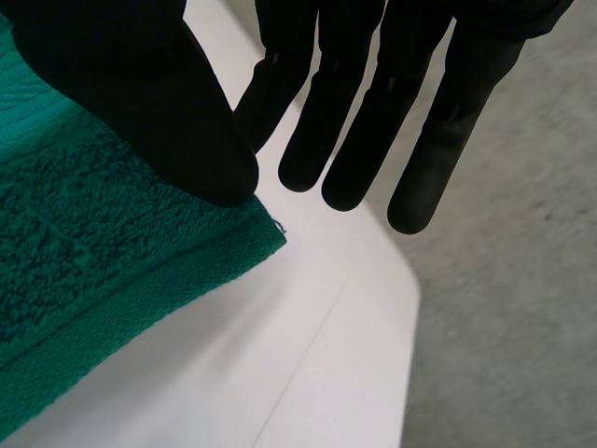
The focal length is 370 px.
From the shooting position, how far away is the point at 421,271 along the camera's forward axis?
2.072 feet

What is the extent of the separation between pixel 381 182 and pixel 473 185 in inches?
5.46

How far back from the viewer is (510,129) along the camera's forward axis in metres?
0.505

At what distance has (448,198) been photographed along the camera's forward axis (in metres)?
0.575

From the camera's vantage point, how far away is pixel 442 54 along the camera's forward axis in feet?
1.646

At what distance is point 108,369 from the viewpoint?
18.4 cm

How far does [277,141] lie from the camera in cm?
43.9

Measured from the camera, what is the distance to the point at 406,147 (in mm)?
568

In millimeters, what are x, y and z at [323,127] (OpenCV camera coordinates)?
(10, -34, 136)

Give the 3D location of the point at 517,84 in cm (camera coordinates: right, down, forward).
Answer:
(29.4, -18.1, 48.2)

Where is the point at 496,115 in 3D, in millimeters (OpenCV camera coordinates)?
(279, -146, 505)

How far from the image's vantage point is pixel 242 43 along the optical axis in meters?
0.533

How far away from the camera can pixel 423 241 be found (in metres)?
0.613
